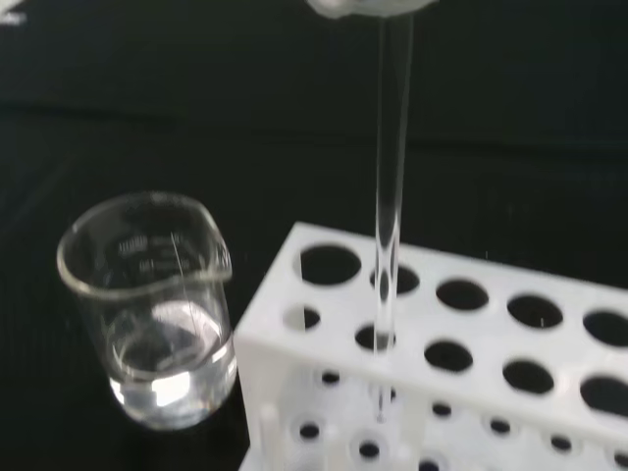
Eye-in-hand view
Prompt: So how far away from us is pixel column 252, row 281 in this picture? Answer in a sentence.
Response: Pixel column 252, row 281 appears at a camera distance of 381 millimetres.

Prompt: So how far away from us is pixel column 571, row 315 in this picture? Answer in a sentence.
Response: Pixel column 571, row 315 appears at a camera distance of 236 millimetres.

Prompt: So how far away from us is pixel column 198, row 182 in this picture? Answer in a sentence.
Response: Pixel column 198, row 182 appears at a camera distance of 461 millimetres.

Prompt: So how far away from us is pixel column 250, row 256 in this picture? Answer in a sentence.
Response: Pixel column 250, row 256 appears at a camera distance of 398 millimetres.

